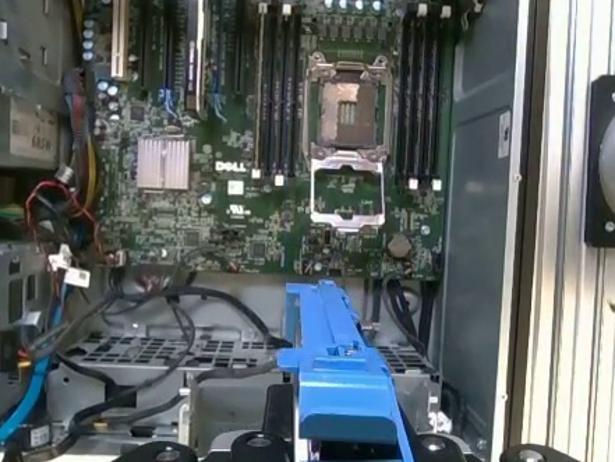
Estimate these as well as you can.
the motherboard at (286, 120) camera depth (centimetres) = 48.6
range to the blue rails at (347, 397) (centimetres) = 11.0
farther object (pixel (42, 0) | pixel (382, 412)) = pixel (42, 0)
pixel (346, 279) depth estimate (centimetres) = 51.4
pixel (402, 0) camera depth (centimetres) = 49.1
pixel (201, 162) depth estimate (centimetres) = 48.5
